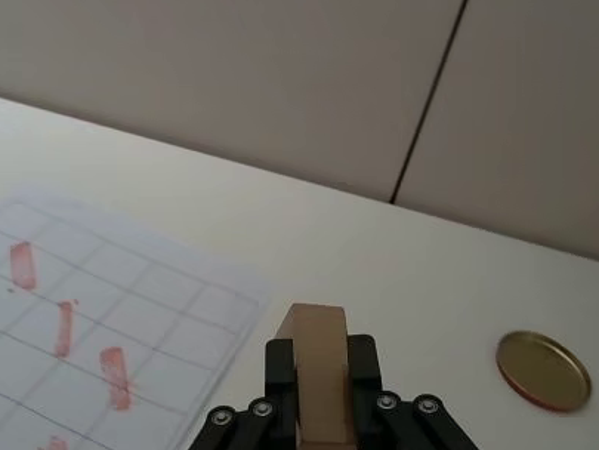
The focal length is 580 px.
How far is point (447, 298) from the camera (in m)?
0.434
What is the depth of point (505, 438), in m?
0.342
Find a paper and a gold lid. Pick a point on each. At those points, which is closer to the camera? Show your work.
Paper: at (25, 375), depth ≈ 30.2 cm
Gold lid: at (547, 375), depth ≈ 38.8 cm
Comparison: 30.2 < 38.8
Closer: paper
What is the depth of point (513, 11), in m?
0.424
